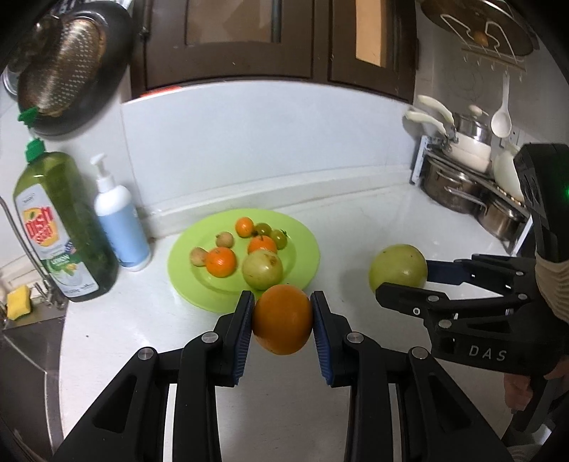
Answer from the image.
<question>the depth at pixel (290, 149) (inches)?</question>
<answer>15.6 inches</answer>
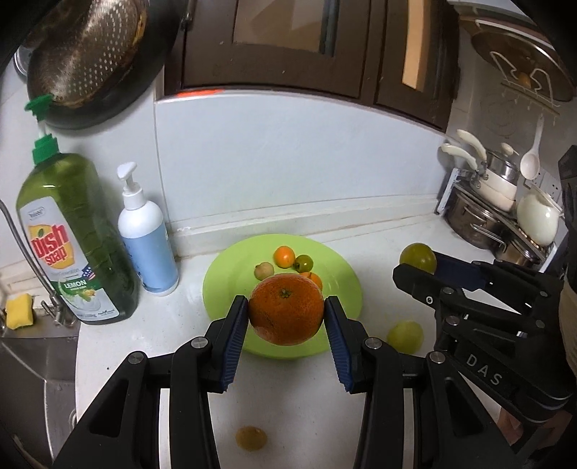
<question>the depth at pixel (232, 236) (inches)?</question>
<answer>14.3 inches</answer>
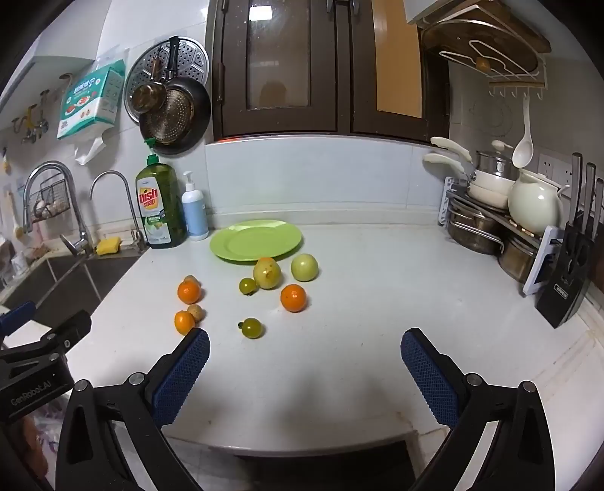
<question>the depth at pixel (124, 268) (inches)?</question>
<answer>19.7 inches</answer>
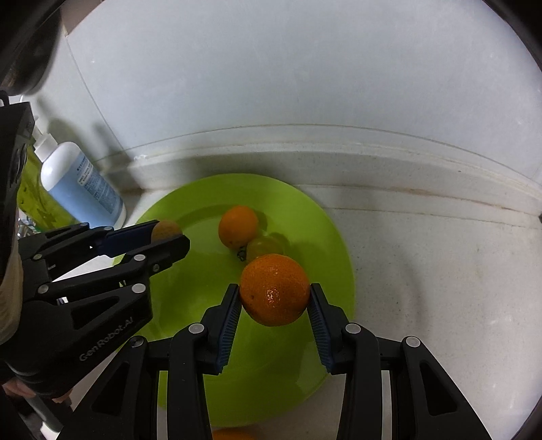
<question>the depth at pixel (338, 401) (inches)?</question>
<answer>4.3 inches</answer>
